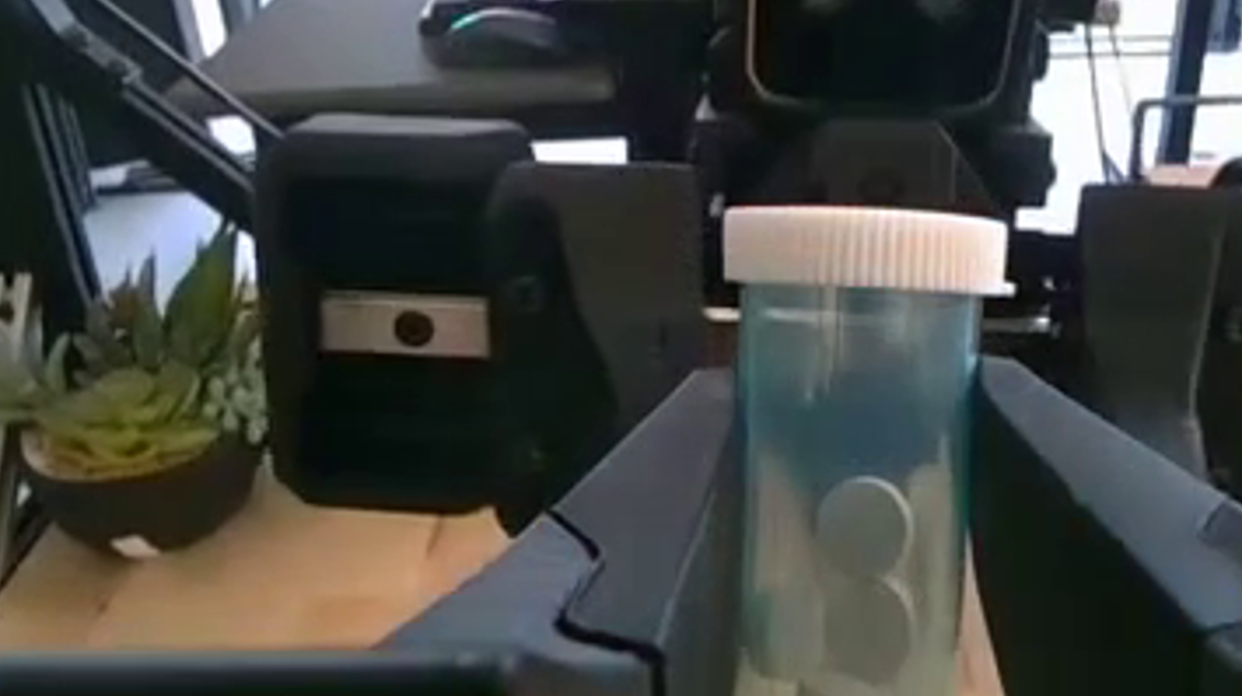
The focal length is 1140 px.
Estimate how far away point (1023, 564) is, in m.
0.085
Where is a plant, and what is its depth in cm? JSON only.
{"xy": [145, 386], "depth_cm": 49.7}
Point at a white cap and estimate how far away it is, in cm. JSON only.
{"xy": [890, 250], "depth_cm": 9.8}
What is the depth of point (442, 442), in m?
0.171
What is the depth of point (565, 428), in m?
0.159
